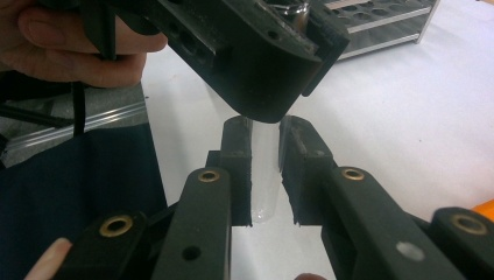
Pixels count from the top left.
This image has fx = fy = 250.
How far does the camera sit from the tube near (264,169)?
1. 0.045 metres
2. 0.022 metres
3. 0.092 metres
3
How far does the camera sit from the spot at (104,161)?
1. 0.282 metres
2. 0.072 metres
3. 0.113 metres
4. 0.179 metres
1
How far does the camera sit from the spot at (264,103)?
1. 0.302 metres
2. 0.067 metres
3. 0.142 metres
2
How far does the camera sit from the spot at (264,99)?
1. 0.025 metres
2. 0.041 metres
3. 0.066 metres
3
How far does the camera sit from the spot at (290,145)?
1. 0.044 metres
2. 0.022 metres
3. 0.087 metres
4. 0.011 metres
3
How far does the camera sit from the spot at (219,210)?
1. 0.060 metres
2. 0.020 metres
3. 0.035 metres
1
